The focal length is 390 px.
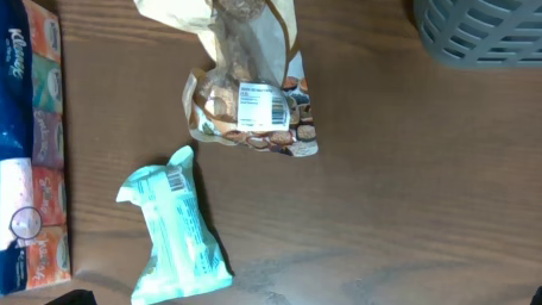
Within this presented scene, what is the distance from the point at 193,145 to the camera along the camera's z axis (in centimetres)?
37.1

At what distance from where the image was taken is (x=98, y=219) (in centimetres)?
37.4

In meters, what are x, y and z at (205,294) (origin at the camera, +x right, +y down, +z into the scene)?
(-0.061, 0.131, 0.350)

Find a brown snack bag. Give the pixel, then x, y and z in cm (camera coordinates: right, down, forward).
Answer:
[244, 81], at (-2.2, -5.9, 33.2)

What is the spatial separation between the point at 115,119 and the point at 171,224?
0.133m

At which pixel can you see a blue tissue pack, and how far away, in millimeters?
[1, 141], 323 millimeters

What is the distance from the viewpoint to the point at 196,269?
12.82 inches

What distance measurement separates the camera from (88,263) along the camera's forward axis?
369 millimetres

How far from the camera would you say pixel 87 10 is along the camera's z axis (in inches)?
16.08

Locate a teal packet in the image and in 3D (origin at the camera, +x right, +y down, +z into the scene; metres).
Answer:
(175, 230), at (-0.079, 0.065, 0.320)

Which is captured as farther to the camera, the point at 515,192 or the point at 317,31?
the point at 317,31

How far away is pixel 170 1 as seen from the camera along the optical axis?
343mm

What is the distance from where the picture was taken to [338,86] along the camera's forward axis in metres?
0.361

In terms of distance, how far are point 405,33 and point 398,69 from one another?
35 millimetres

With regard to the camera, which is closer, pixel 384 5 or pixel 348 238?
pixel 348 238

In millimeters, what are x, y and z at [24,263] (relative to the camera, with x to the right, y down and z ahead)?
(-202, 91, 315)

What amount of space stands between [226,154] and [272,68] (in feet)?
0.295

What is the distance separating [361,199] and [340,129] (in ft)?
0.219

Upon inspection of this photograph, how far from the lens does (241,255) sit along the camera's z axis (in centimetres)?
35.0
